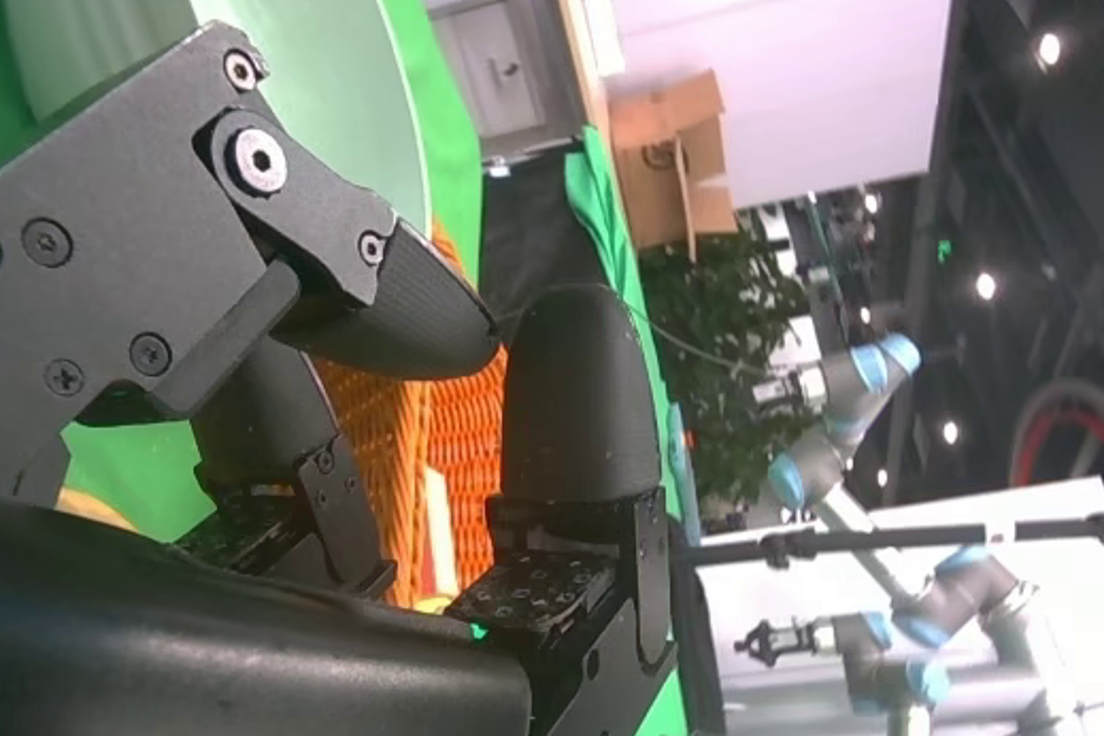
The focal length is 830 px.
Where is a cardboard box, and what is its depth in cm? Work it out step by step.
Position in the image: (664, 132)
Opposite edges: (662, 90), (687, 250)
Size in the image = √((687 - 662)² + (250 - 90)²) = 162 px
Real size ≈ 50.0 cm
Depth = focal length × real size / size in the image = 830 × 50.0 / 162 = 256.2 cm
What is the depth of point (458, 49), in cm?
226.8
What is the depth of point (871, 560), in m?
1.78
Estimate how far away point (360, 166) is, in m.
0.39
